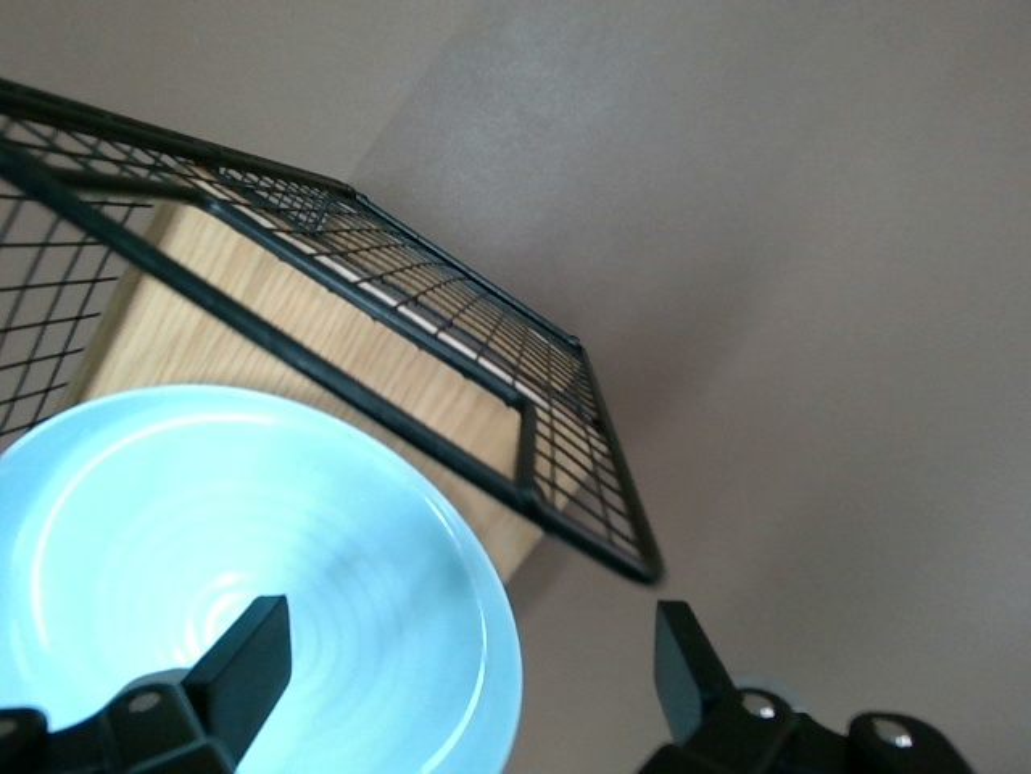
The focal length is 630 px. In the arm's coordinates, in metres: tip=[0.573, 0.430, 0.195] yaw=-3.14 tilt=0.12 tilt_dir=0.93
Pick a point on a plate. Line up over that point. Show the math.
Plate: pixel (158, 507)
Spot straight below the gripper: (488, 569)
Gap right in the image ≈ -0.103 m
Gap up in the image ≈ 0.018 m
Image right, in the arm's axes = (cos(yaw), sin(yaw)) = (cos(-3.14), sin(-3.14)) = (-1.000, -0.002)
Image up, in the arm's axes = (-sin(yaw), cos(yaw)) = (0.002, -1.000)
Move = gap right × image right + gap up × image up = -0.103 × (-1.000, -0.002) + 0.018 × (0.002, -1.000) = (0.103, -0.018) m
New position = tip + move = (0.573, 0.430) + (0.103, -0.018) = (0.676, 0.412) m
Length of the move = √(0.103² + (-0.018)²) = 0.105 m
Already lined up (within 0.02 m)? 0.105 ≥ 0.02, so no
